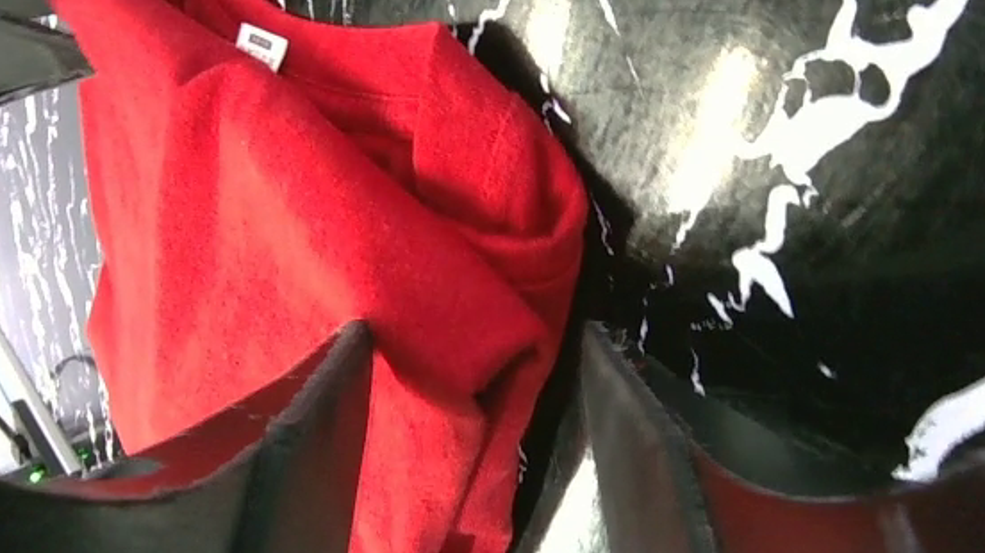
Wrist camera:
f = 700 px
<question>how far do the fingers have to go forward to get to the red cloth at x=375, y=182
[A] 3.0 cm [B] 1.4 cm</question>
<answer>A</answer>
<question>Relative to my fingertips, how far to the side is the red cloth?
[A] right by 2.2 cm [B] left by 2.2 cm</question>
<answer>B</answer>
